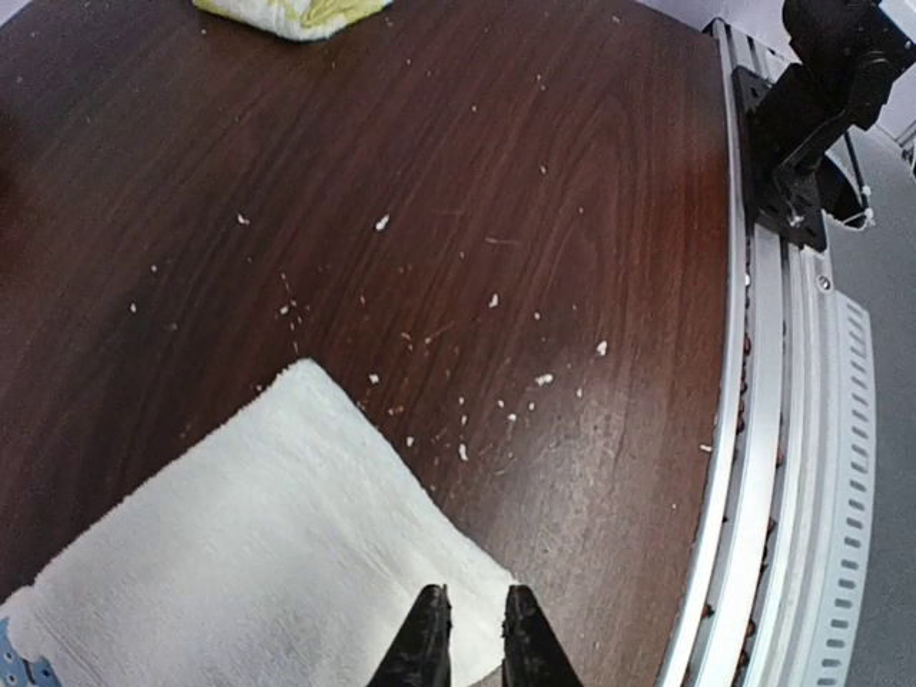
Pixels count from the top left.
Only counting the approach direction, the towel @ (272, 561) is forward of the fingertip plane by 0.042 metres.
Measured left/right from the fingertips, the towel @ (272, 561) sits 0.070 metres to the left.
